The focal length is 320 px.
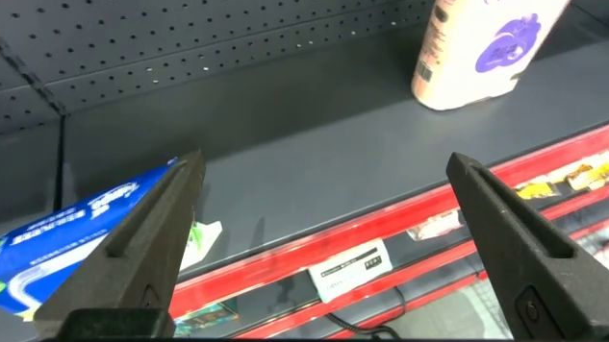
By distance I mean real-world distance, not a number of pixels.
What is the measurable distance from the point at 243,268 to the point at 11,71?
415 millimetres

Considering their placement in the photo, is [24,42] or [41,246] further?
[24,42]

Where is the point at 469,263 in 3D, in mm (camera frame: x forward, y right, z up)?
(1144, 609, -346)

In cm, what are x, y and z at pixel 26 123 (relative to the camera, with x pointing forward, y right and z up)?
(46.7, -42.6, 7.3)

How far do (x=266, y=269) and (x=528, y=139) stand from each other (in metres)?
0.38

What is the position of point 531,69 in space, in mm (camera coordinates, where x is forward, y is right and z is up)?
(486, 355, 159)

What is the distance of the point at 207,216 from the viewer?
367 millimetres

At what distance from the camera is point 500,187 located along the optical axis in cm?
9.8

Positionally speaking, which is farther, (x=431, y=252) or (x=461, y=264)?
(x=461, y=264)

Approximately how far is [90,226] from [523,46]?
51.5 cm

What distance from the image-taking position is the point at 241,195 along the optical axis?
38.1 cm

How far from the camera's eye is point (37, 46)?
402mm

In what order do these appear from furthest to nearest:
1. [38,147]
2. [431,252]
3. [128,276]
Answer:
[431,252] > [38,147] > [128,276]

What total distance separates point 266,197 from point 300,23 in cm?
29.8

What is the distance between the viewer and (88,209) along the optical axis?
26.7 centimetres

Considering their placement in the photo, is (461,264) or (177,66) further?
(461,264)

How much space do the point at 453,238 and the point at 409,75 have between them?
0.48 meters

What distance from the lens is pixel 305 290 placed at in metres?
0.73

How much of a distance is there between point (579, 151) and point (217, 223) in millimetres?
492

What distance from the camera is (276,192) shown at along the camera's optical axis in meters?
0.38

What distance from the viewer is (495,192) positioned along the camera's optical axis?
0.10 meters

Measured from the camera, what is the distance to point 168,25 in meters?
0.44

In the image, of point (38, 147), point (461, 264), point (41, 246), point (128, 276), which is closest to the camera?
point (128, 276)
